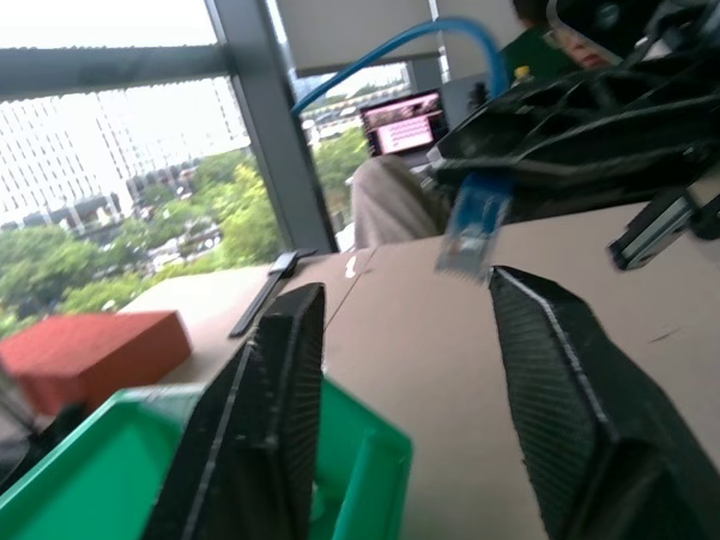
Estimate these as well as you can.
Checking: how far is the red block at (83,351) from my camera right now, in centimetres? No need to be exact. Around 49 cm.
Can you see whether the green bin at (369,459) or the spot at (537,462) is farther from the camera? It would be the green bin at (369,459).
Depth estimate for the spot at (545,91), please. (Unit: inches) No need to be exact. Depth: 4 in.
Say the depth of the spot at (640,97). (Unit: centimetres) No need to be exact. The camera is 10 cm from the spot at (640,97).
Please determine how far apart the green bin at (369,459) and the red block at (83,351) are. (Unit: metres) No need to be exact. About 0.40 m.
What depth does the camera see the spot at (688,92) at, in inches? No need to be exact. That's 4 in.
